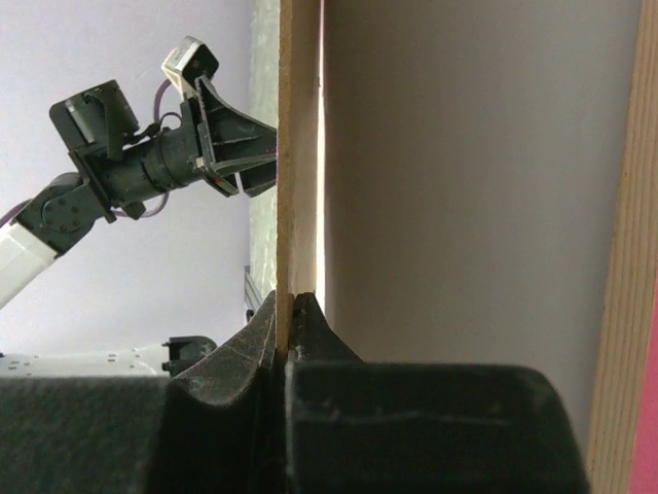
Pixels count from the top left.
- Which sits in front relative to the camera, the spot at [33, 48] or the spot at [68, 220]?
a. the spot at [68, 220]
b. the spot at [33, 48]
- a
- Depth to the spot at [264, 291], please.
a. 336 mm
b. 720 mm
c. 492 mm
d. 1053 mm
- b
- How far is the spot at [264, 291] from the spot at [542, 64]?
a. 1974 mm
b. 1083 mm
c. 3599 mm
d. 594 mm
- d
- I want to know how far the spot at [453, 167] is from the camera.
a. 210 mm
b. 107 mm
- a
